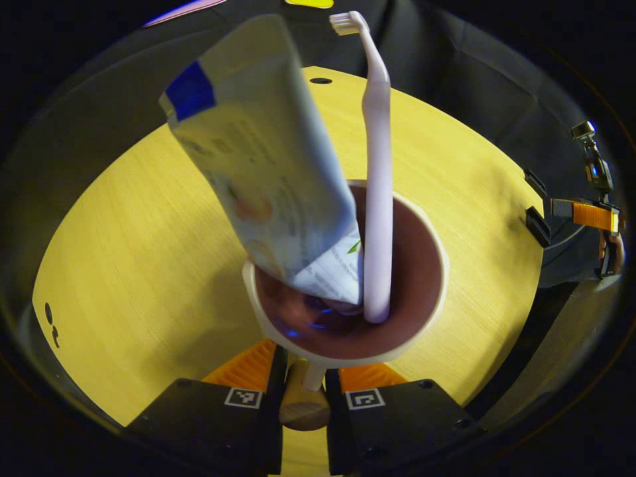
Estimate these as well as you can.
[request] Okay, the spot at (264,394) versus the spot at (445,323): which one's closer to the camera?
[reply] spot at (264,394)
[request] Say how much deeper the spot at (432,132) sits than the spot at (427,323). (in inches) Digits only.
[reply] 10.3
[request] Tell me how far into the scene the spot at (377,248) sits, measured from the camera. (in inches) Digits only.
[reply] 3.0
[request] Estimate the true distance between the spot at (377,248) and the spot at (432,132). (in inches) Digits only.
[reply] 16.0
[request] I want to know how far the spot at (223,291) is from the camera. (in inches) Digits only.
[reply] 7.2
